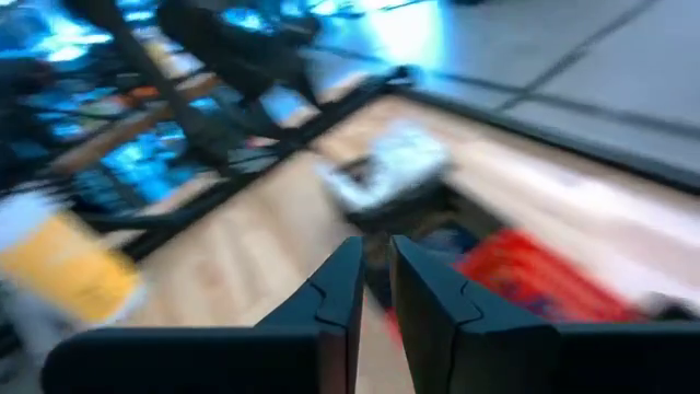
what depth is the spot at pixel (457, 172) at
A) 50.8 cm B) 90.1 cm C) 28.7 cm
A) 50.8 cm
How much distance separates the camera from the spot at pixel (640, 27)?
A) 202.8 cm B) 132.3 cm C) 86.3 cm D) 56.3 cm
A) 202.8 cm
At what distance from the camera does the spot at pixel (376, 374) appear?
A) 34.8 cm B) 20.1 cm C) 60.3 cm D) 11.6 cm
A) 34.8 cm
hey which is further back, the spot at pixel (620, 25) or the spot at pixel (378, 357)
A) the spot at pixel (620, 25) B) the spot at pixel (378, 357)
A) the spot at pixel (620, 25)
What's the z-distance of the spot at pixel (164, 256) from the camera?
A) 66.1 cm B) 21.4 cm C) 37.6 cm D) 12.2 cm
A) 66.1 cm
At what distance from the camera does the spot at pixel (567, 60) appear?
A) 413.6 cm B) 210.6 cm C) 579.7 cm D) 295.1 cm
B) 210.6 cm
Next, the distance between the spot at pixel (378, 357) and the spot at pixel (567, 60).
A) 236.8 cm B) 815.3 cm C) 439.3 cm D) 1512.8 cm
A) 236.8 cm
